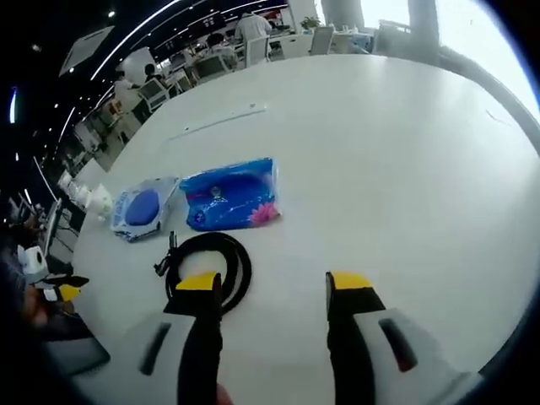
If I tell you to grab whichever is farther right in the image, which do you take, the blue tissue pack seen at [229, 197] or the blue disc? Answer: The blue tissue pack.
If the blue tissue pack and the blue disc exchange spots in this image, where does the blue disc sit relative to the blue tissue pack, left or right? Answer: Right.
